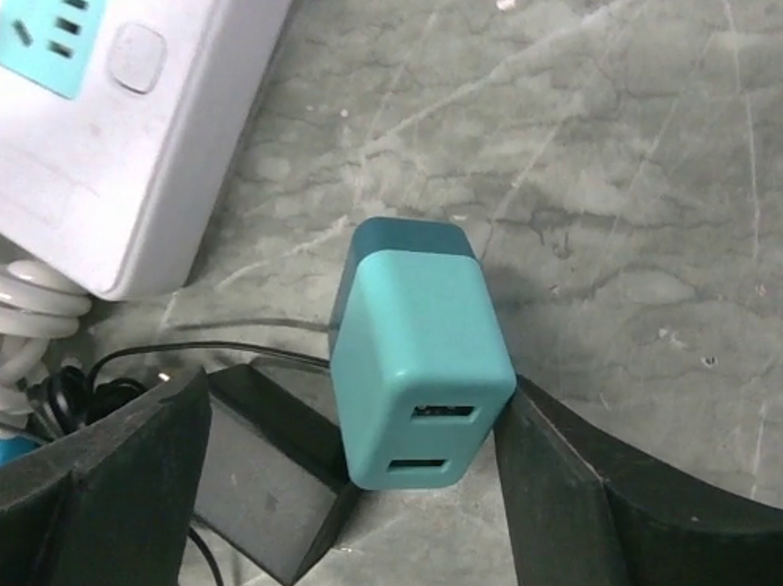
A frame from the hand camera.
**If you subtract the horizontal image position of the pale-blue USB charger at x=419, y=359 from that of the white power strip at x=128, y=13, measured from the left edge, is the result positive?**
No

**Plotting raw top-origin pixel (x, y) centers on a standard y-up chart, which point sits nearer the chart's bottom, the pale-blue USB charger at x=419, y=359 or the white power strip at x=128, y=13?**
The white power strip

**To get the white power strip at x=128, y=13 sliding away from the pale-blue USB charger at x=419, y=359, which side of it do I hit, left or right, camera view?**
Right

